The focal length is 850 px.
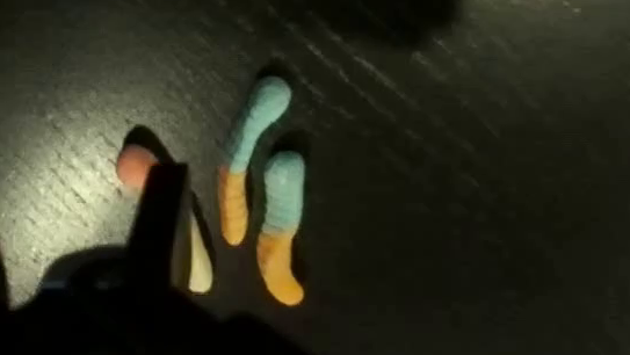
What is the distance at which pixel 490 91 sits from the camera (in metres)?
0.248

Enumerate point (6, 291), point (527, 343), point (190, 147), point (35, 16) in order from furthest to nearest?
1. point (527, 343)
2. point (6, 291)
3. point (190, 147)
4. point (35, 16)

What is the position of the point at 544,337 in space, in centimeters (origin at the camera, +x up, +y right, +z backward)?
(-5.2, 7.5, -29.3)

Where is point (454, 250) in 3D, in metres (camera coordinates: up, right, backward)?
(-0.022, 0.043, -0.275)

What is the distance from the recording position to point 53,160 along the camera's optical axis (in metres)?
0.252

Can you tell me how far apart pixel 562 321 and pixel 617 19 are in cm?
10.4

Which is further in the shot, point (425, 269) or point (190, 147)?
point (425, 269)

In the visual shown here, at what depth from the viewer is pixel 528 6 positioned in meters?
0.236

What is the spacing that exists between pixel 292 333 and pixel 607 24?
138 mm

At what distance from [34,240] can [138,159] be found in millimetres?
47

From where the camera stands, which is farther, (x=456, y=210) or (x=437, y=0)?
(x=456, y=210)

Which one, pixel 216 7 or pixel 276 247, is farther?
pixel 276 247

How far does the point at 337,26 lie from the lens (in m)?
0.236

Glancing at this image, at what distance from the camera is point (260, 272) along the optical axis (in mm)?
275

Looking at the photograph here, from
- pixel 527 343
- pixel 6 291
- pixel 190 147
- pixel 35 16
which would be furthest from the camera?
pixel 527 343

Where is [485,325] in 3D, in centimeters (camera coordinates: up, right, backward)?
(-4.8, 5.5, -29.0)

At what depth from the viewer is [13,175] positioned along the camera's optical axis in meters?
0.254

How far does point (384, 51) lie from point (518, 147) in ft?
0.168

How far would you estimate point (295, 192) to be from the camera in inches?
10.09

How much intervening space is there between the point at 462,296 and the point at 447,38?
0.089m

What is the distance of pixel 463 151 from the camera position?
0.258 m

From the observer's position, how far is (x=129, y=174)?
249mm

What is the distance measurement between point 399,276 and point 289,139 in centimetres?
6.1
